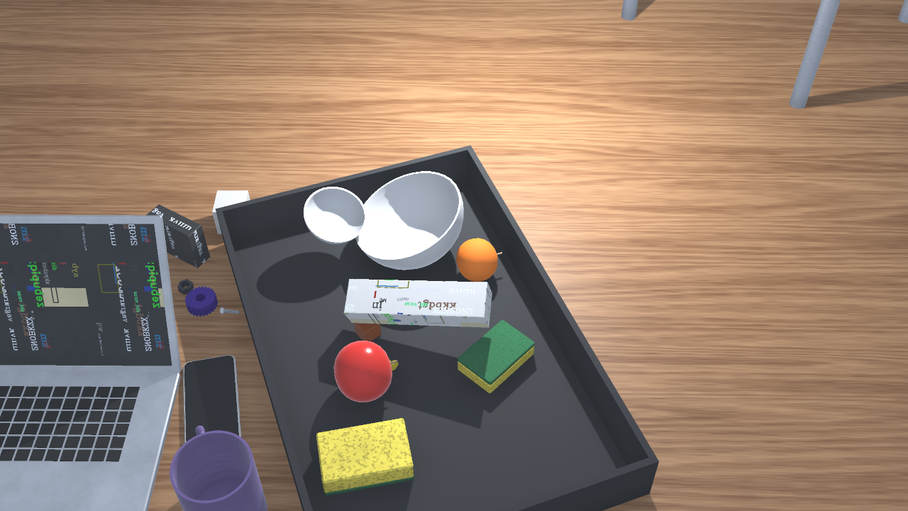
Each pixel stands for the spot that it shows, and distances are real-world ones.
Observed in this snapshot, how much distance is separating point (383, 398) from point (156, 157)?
628mm

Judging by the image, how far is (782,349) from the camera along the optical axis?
1310mm

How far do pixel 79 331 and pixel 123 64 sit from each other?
0.692 meters

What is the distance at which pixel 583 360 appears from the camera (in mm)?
1234

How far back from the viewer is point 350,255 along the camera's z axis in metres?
1.429

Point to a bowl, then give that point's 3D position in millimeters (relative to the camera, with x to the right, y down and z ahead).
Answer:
(335, 215), at (-175, -59, 1404)

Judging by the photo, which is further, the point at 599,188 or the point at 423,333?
the point at 599,188

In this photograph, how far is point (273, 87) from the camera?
1.714 meters

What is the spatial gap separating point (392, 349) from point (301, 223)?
28.0 cm

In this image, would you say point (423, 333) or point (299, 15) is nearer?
point (423, 333)

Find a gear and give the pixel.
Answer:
(201, 301)

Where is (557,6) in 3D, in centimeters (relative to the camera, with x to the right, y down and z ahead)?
(20.4, -49.2, 189.1)

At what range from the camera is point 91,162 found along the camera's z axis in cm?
157.7

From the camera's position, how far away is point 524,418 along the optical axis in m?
1.232

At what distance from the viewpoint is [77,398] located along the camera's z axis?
124.4cm

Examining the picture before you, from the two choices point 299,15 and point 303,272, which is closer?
point 303,272

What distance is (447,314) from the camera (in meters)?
1.243

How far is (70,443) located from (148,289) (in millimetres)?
212

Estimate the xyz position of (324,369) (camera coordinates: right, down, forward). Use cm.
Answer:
(-17.4, 15.3, 128.6)
